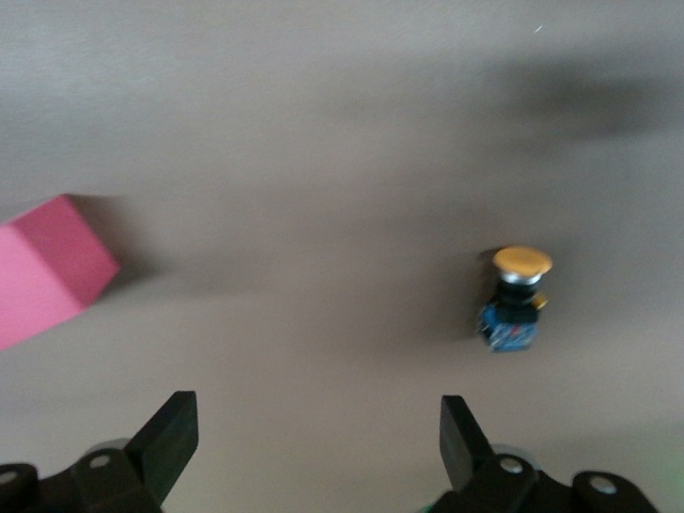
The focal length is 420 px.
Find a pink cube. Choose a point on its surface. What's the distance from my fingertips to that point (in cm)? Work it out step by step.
Where the fingertips would meet: at (319, 417), depth: about 16.4 cm
Pink cube: at (56, 266), depth: about 22.5 cm
Ahead = object depth - fingertip depth = 22.5 - 16.4 = 6.1 cm
Right of the fingertips: about -14.8 cm
Down from the fingertips: about -5.9 cm
Distance = sqrt(ahead^2 + right^2 + down^2) = sqrt(6.1^2 + (-14.8)^2 + (-5.9)^2) = 17.1 cm
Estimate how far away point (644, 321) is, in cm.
37.5
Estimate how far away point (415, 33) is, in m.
0.251
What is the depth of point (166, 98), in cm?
24.6
